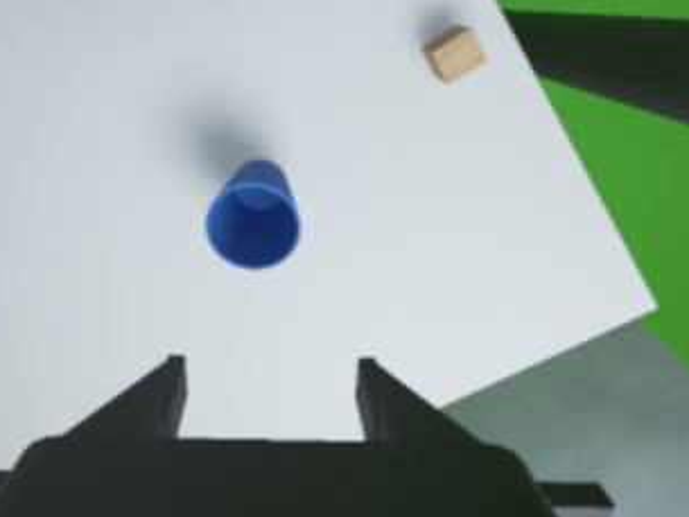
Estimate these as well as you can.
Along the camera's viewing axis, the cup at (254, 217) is 44 centimeters out.
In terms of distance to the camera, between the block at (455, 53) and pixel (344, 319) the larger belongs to pixel (344, 319).
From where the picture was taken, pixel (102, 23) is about 36 centimeters away.
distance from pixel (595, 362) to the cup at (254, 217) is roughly 55 centimeters
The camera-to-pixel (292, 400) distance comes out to 59 centimeters.
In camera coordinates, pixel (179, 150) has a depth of 42 centimeters.
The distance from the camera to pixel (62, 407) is 57 centimeters.
